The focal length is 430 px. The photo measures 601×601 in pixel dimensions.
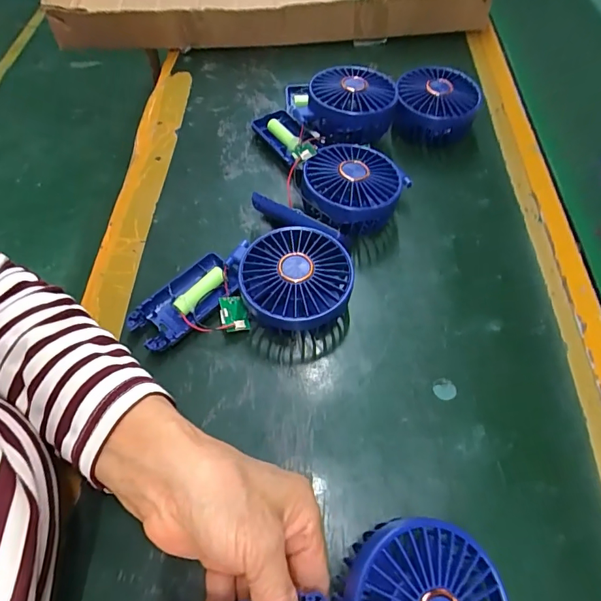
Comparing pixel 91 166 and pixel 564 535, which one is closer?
pixel 564 535

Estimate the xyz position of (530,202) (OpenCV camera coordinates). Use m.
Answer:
(0.222, -0.094, 0.418)

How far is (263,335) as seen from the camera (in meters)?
0.350

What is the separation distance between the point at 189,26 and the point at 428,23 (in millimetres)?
310

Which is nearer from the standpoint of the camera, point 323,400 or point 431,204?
point 323,400

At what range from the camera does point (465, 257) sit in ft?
1.284

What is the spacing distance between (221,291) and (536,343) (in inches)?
9.96

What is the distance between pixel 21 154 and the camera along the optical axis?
153.7 cm

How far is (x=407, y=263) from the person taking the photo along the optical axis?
389 millimetres

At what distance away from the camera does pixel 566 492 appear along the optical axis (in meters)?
0.284

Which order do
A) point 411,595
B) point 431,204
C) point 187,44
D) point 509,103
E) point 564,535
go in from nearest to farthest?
point 411,595 < point 564,535 < point 431,204 < point 509,103 < point 187,44

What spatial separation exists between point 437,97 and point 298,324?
11.70 inches

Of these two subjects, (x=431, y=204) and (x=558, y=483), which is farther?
(x=431, y=204)

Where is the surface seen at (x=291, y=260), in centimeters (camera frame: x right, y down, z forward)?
(-0.7, -3.0, 32.7)

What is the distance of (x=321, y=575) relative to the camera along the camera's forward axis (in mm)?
222

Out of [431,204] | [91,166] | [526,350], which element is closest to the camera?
[526,350]

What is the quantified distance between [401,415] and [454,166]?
28.9 cm

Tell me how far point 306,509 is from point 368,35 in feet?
1.910

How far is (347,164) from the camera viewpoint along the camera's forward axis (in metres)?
0.379

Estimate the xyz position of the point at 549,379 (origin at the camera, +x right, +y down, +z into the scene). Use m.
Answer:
(0.186, 0.059, 0.323)

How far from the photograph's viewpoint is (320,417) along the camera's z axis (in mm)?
312

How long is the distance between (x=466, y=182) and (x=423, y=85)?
0.111 meters

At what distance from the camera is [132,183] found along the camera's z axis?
0.430 meters
